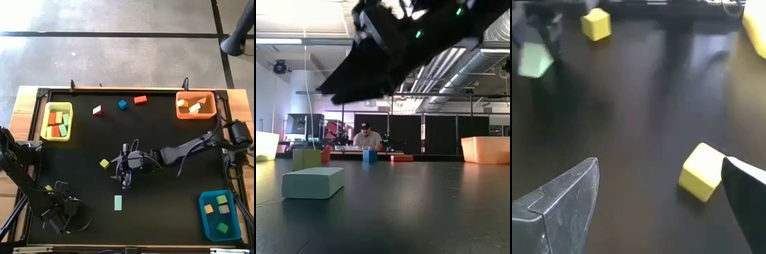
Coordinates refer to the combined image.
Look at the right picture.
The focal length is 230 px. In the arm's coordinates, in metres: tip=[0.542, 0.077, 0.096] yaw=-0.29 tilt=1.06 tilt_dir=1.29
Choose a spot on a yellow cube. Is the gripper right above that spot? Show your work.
Yellow cube: at (700, 171)
Where the gripper would land: (653, 227)
Gap right in the image ≈ 0.035 m
Gap up in the image ≈ 0.031 m
Image right, in the arm's axes = (cos(yaw), sin(yaw)) = (cos(-0.29), sin(-0.29)) = (0.958, -0.286)
Image up, in the arm's axes = (-sin(yaw), cos(yaw)) = (0.286, 0.958)
Move = gap right × image right + gap up × image up = 0.035 × (0.958, -0.286) + 0.031 × (0.286, 0.958) = (0.042, 0.020) m
Goal = tip + move = (0.542, 0.077) + (0.042, 0.020) = (0.584, 0.097) m
Distance to move = √(0.042² + 0.020²) = 0.047 m
Lined up (within 0.02 m)? 0.047 ≥ 0.02, so no
